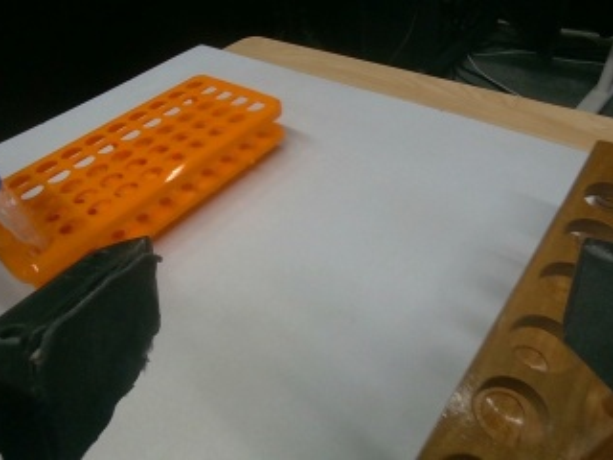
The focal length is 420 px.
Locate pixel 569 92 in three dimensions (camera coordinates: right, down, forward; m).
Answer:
(0.979, -0.509, 1.512)

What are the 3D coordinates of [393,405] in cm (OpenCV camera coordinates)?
(4.6, 9.3, 21.8)

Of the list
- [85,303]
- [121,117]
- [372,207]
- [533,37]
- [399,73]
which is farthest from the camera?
[533,37]

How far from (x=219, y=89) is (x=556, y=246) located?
0.33 m

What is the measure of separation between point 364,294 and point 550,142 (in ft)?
0.73

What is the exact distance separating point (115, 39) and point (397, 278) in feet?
3.55

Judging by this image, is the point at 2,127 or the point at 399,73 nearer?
the point at 399,73

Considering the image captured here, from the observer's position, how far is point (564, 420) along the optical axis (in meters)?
0.12

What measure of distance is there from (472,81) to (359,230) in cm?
159.7

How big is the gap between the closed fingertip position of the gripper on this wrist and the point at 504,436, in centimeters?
7.4

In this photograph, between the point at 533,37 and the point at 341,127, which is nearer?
the point at 341,127

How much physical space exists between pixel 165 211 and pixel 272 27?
1442 millimetres

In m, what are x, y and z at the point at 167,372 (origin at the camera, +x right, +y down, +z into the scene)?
(-0.083, 0.086, 0.251)

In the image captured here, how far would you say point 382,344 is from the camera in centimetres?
24.4

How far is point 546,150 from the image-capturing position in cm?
34.5

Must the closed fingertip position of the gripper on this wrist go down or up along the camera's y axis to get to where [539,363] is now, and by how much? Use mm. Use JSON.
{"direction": "down", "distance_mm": 37}

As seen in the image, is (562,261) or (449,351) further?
(449,351)

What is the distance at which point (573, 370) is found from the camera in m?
0.14

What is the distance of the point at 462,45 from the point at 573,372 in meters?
1.86

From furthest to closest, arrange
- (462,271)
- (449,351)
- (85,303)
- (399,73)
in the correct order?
(399,73), (462,271), (449,351), (85,303)

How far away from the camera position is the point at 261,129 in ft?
1.19

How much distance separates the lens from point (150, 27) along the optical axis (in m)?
1.14

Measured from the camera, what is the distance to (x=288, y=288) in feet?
0.93

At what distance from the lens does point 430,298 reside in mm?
262

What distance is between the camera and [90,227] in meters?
0.28

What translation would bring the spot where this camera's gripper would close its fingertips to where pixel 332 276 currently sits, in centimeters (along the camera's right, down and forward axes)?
(0.6, 2.4, 17.2)

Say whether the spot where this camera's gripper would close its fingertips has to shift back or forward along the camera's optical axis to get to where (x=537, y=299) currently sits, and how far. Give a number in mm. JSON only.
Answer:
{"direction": "forward", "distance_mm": 43}
